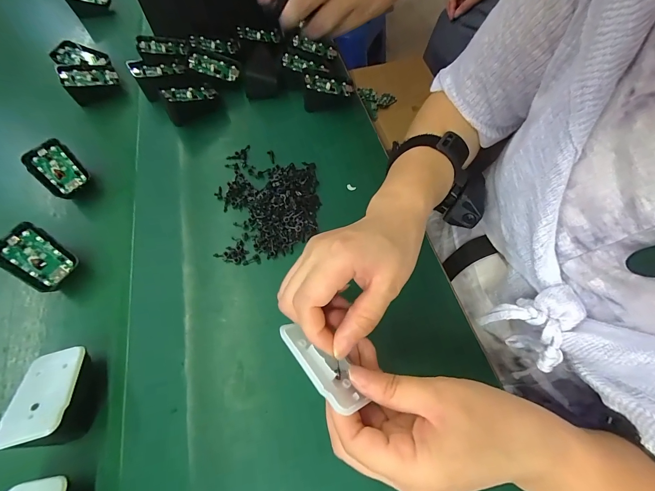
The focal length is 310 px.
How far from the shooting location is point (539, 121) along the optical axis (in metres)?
0.200

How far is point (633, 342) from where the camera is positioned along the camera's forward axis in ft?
0.553

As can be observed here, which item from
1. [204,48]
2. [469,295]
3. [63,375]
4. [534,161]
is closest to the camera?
[534,161]

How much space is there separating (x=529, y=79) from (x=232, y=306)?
0.307m

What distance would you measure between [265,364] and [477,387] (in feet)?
0.548

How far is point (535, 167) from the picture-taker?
20.5 centimetres

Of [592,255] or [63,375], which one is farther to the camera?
[63,375]

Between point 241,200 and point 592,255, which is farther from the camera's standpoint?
point 241,200

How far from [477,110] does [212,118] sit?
0.319m

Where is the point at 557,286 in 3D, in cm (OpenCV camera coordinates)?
(15.1, 2.7, 20.3)

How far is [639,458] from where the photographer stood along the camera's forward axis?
17.6 centimetres

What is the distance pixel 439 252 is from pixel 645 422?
0.686 ft

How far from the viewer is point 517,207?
0.229 metres

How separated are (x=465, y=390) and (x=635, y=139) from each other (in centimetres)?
15.7

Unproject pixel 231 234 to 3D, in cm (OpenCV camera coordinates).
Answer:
(-10.2, -1.2, 33.0)

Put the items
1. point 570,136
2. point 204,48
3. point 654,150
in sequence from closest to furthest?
point 654,150 → point 570,136 → point 204,48

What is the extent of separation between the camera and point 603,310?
0.615 ft

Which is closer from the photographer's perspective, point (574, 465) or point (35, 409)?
point (574, 465)

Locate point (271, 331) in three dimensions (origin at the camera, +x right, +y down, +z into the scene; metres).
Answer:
(-0.051, 0.078, 0.281)

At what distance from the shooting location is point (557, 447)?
0.157 meters

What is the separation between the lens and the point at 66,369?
0.796 feet

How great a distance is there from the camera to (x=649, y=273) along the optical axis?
0.527 ft

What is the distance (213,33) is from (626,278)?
1.903ft
